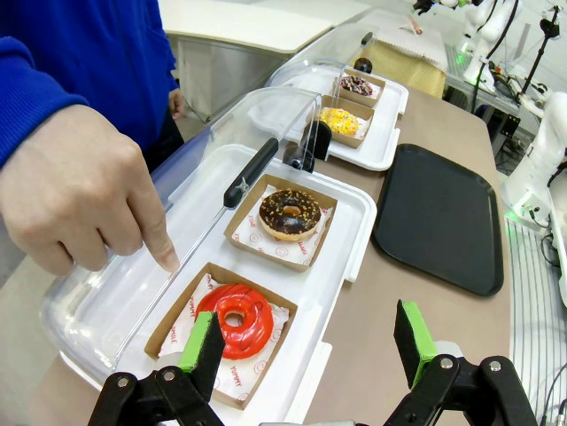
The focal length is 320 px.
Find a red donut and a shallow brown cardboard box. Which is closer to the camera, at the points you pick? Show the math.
Red donut: pixel (246, 339), depth ≈ 33.8 cm
Shallow brown cardboard box: pixel (355, 108), depth ≈ 75.8 cm
Comparison: 33.8 < 75.8
Closer: red donut
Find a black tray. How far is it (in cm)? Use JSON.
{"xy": [438, 224], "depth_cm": 55.5}
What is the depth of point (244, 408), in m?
0.306
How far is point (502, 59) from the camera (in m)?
2.058
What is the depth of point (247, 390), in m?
0.331
